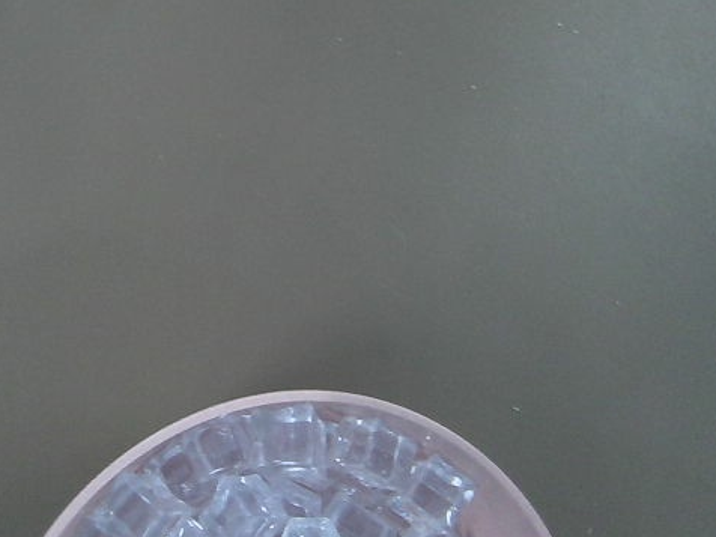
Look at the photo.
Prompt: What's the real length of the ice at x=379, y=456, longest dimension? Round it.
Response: That's around 0.03m.

